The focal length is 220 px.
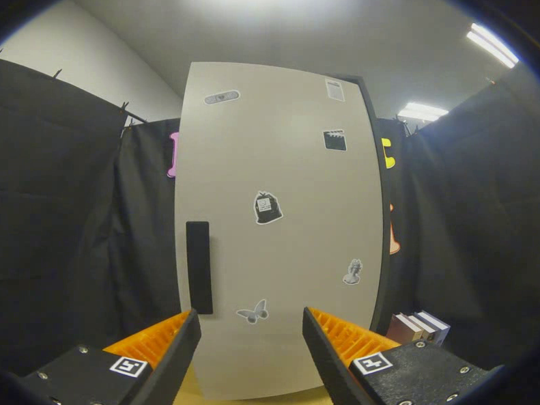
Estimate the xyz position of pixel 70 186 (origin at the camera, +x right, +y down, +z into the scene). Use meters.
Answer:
(-0.898, -0.105, 0.713)

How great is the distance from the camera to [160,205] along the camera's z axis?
101.7cm

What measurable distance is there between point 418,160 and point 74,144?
6.049 feet

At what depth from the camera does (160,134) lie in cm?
117.2

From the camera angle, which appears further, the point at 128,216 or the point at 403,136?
the point at 403,136

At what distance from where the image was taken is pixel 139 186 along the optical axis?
3.382ft

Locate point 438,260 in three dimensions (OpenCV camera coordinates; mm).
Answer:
(834, 301, 826)

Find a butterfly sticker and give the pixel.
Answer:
[252,315]

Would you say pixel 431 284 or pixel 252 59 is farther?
pixel 252 59

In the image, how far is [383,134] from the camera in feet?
4.053

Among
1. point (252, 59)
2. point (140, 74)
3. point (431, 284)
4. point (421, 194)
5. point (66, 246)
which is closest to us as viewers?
point (66, 246)

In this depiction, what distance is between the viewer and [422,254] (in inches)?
36.67

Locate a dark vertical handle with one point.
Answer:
(199, 267)

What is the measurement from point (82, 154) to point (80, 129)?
0.538 feet

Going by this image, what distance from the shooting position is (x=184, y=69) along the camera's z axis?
200.6 centimetres

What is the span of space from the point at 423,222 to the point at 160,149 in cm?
151.1

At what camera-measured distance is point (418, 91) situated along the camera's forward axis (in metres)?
2.194

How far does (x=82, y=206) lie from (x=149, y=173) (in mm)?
421

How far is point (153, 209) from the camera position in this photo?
100.4 cm
